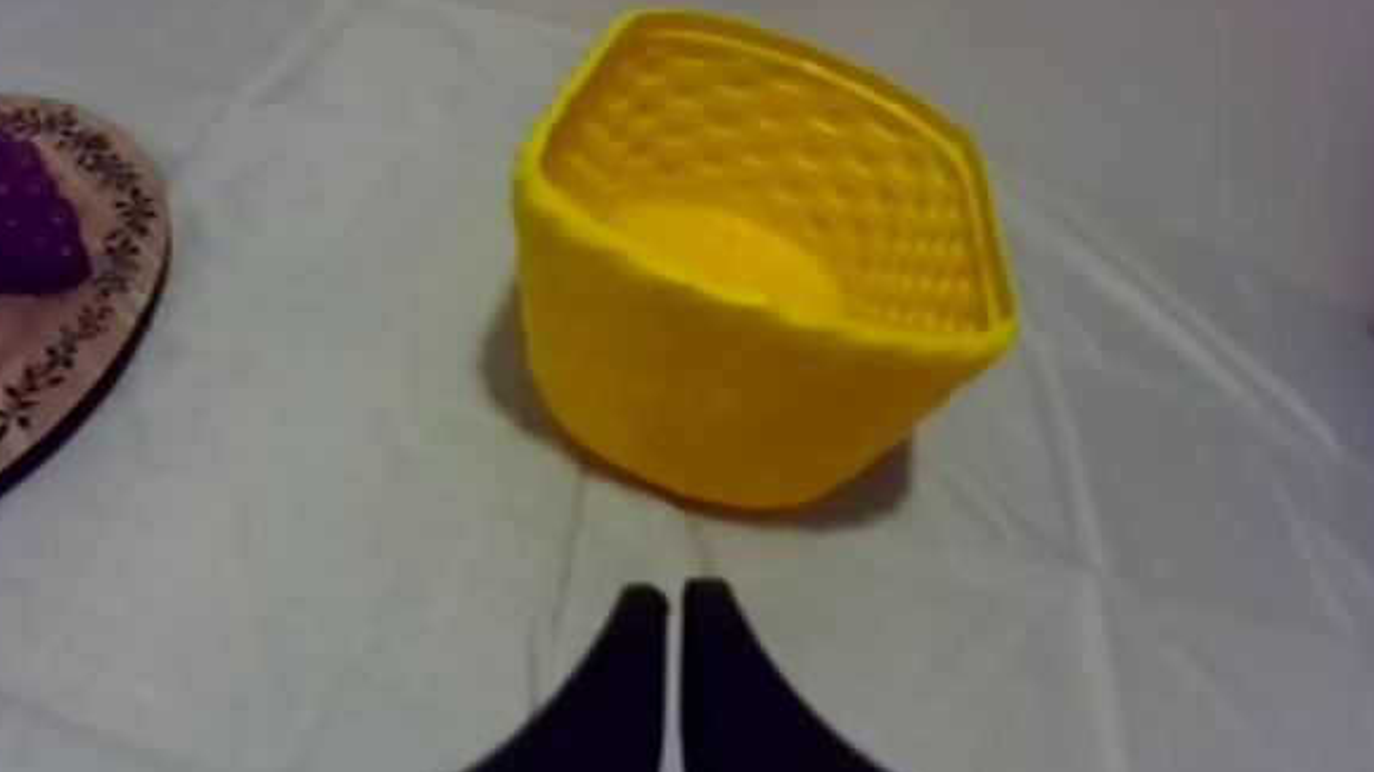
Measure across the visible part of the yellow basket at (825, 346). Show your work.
Actual span ≈ 15.8 cm
Edges: (522, 158), (967, 380)
Span in the image = √((967 - 522)² + (380 - 158)²) = 497 px
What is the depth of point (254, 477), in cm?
29.2
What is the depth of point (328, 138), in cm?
43.3
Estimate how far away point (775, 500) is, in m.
0.34
